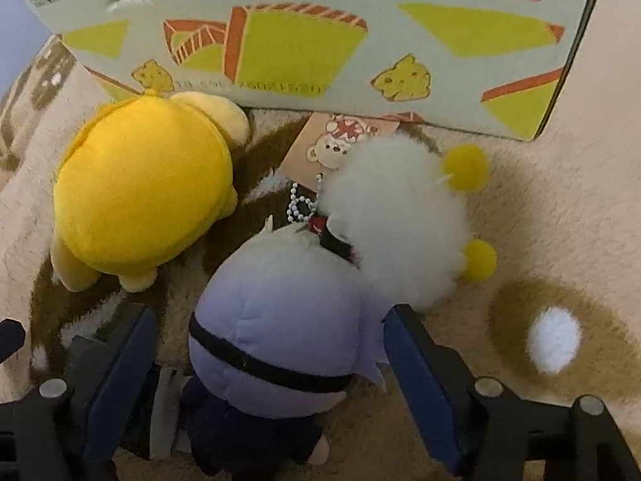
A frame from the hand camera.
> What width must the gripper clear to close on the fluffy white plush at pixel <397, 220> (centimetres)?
Just about 3.9 cm.
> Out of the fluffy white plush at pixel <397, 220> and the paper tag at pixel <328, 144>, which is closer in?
The closer one is the fluffy white plush.
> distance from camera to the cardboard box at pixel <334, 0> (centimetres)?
Approximately 11.4 cm.
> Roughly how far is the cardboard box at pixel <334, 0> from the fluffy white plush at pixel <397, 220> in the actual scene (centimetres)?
About 7.5 cm apart.
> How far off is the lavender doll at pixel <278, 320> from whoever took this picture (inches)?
I'd estimate 4.7 in.
